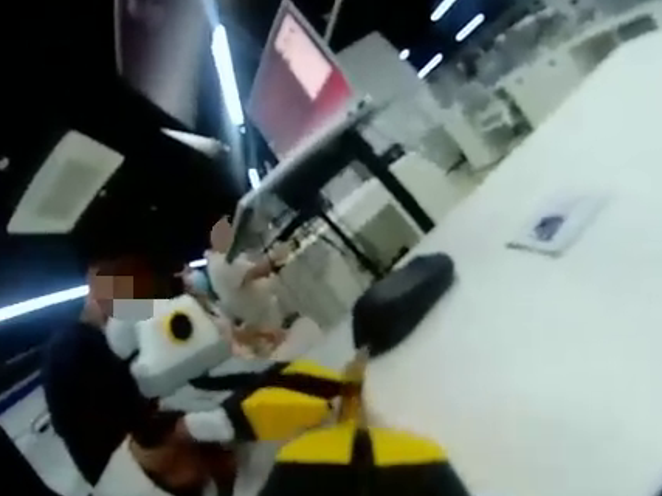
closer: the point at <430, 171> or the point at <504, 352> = point at <504, 352>
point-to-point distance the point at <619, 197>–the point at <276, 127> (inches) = 26.0
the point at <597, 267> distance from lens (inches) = 4.9
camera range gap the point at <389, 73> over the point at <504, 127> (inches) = 50.1
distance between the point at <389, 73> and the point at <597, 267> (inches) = 188.9
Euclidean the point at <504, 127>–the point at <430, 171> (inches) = 70.0
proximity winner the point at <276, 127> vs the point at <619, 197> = point at <619, 197>
